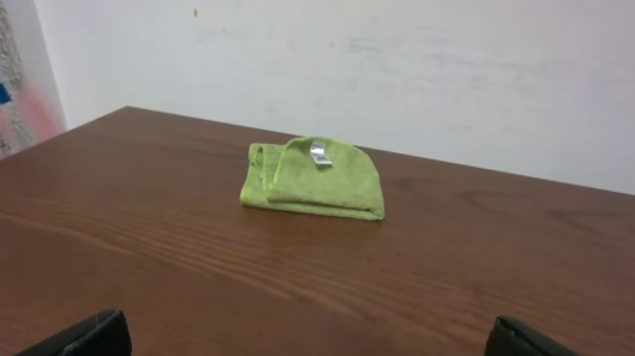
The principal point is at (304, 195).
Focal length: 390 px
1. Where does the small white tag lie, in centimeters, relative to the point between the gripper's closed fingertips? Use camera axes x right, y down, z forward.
1.8, -8.0, 39.6
